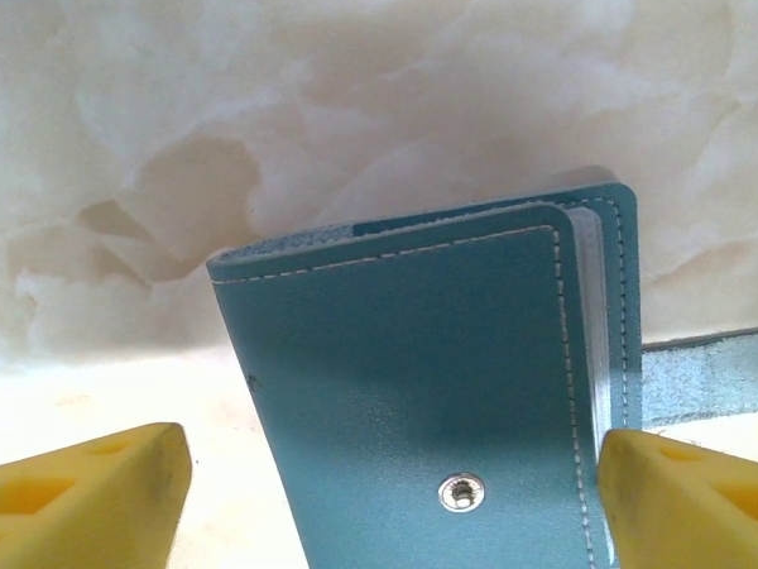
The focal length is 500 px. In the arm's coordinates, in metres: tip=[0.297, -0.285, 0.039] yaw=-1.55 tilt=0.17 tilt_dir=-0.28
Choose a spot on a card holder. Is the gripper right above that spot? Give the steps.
Card holder: pixel (423, 342)
Where the gripper would land: (393, 451)
Gap right in the picture ≈ 0.004 m
Gap up in the picture ≈ 0.024 m
Picture right, in the arm's axes = (cos(yaw), sin(yaw)) = (cos(-1.55), sin(-1.55)) = (0.021, -1.000)
Picture up, in the arm's axes = (-sin(yaw), cos(yaw)) = (1.000, 0.021)
Move = gap right × picture right + gap up × picture up = 0.004 × (0.021, -1.000) + 0.024 × (1.000, 0.021) = (0.024, -0.003) m
New position = tip + move = (0.297, -0.285) + (0.024, -0.003) = (0.321, -0.288) m
Distance to move = √(0.024² + (-0.003)²) = 0.024 m
Lined up (within 0.02 m)? 0.024 ≥ 0.02, so no
